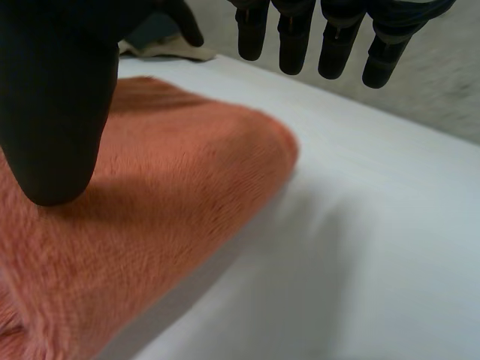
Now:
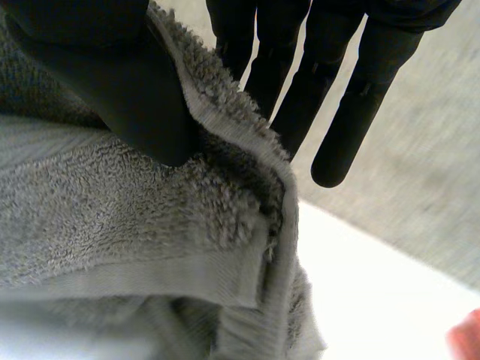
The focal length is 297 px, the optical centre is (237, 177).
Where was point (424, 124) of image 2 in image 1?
out of view
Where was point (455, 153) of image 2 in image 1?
out of view
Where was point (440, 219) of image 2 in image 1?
out of view
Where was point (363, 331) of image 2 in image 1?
out of view
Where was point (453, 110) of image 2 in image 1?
out of view
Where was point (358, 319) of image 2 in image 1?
out of view
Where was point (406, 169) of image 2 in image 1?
out of view
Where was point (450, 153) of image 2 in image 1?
out of view
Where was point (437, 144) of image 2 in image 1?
out of view
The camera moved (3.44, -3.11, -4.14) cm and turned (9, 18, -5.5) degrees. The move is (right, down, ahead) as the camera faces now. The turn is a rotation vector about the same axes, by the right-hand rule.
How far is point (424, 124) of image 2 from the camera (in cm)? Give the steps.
Same point in image 1: out of view, so can't triangulate
Depth by eye ≈ 53.9 cm
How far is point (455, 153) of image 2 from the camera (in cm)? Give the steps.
Same point in image 1: out of view, so can't triangulate
Depth by eye ≈ 52.8 cm
